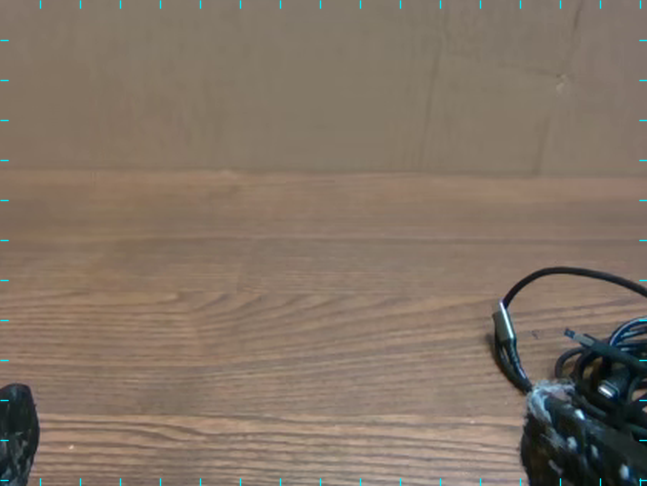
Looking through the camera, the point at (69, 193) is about 54.1 centimetres away.
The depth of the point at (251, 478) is 26.2 centimetres.
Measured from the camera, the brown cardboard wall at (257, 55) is 55.1 centimetres away.
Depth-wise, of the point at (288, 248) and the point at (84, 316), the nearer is the point at (84, 316).
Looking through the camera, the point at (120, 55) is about 54.2 centimetres away.
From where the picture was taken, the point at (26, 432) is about 8.8 centimetres away.
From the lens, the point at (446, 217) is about 53.1 centimetres away.
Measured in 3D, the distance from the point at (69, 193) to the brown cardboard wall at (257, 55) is 26.2 centimetres.
